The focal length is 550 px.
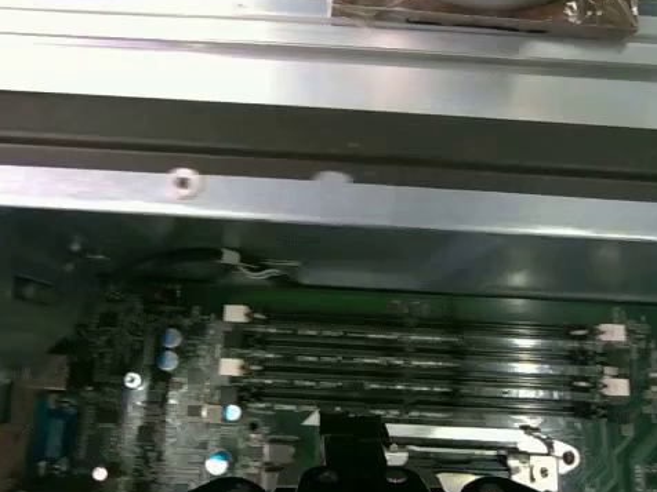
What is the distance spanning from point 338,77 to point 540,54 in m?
0.11

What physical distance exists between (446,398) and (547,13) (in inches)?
7.95

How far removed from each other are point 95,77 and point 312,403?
18.5cm

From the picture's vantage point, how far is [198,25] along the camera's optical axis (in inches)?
10.80

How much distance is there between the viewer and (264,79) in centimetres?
27.0

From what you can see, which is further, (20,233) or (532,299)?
(532,299)

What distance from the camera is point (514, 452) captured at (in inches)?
8.60

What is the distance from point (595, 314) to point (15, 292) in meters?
0.22

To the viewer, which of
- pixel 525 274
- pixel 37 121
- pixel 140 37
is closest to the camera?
pixel 37 121

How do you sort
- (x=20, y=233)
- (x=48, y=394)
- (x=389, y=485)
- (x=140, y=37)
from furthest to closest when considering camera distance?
(x=140, y=37) → (x=48, y=394) → (x=20, y=233) → (x=389, y=485)

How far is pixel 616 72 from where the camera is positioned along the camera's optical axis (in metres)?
0.28

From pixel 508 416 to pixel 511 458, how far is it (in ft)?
0.05

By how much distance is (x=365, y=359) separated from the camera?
0.747 ft

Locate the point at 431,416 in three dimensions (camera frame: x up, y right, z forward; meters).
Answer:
(-0.069, 0.042, 0.224)

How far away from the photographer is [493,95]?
0.28 metres

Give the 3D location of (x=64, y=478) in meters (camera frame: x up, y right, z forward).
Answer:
(-0.091, -0.103, 0.211)

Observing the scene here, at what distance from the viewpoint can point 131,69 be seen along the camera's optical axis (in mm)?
265

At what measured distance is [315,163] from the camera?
86 millimetres

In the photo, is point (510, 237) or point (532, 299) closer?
point (510, 237)

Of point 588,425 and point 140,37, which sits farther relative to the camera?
point 140,37

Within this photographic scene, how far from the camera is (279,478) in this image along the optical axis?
0.21 metres

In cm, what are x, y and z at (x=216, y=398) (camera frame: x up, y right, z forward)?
(-6.2, -4.6, 22.3)

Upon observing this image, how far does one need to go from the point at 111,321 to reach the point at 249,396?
0.220 ft
